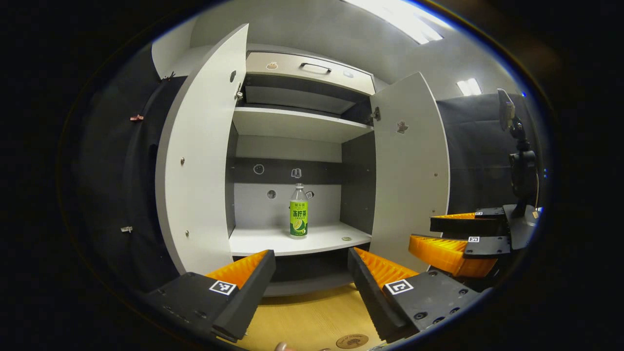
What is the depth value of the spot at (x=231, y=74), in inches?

Its depth is about 9.7 in.

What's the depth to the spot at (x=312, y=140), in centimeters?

72.0 cm or so.

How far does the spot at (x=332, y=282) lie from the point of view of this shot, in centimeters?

I'd say 47.0 cm.

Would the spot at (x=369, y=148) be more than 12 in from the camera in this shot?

yes

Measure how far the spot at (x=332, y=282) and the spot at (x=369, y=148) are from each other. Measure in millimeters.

The distance is about 603 mm.

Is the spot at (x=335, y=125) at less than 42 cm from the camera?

no

